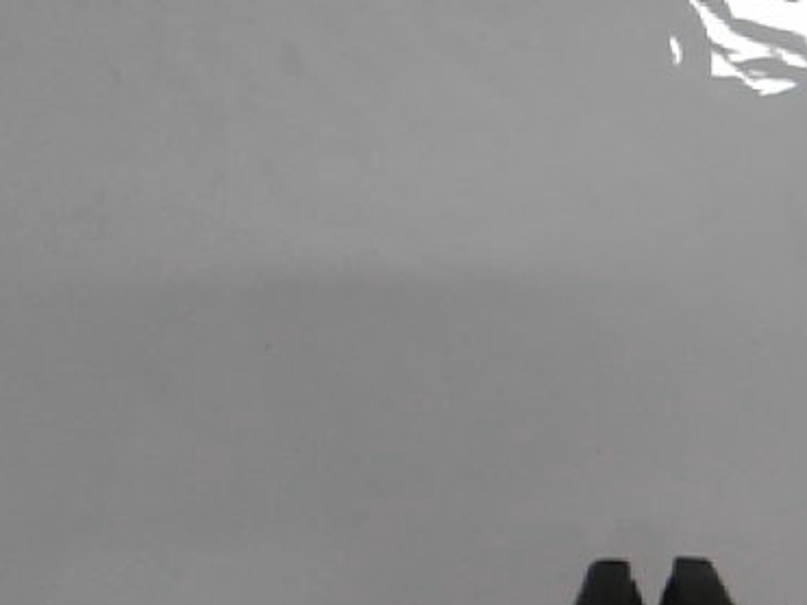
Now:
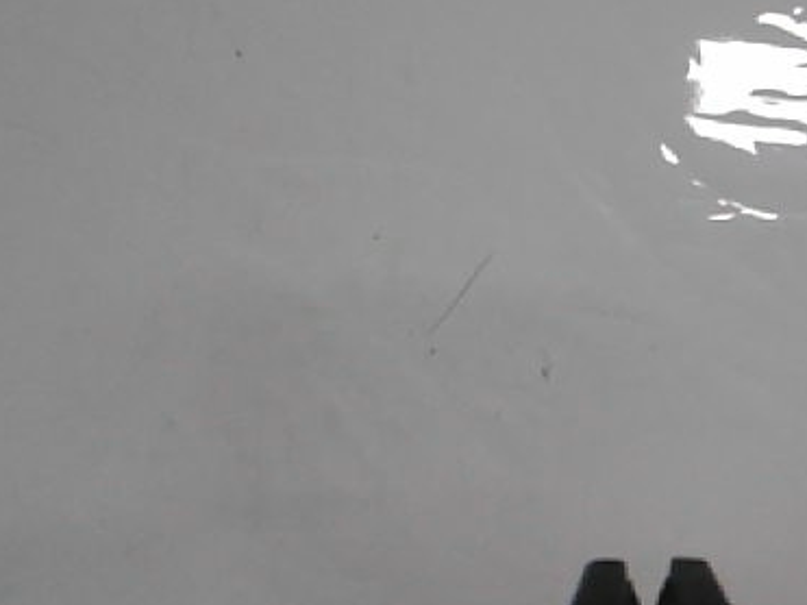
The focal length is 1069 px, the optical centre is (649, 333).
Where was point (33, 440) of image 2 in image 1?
out of view
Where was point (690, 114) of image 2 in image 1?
out of view
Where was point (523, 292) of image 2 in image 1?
out of view
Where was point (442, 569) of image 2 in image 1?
[431, 208]
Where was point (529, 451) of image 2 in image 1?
[519, 75]
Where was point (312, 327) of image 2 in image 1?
out of view
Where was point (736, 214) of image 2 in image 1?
out of view
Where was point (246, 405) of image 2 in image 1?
[197, 46]
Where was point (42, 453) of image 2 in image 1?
out of view
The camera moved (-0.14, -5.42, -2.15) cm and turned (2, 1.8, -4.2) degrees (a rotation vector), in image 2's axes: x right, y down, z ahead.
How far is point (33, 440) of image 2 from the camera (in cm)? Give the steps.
In image 1: out of view, so can't triangulate
Depth by eye ≈ 17.9 cm
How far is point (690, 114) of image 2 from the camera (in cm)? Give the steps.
In image 1: out of view, so can't triangulate
Depth by eye ≈ 18.9 cm
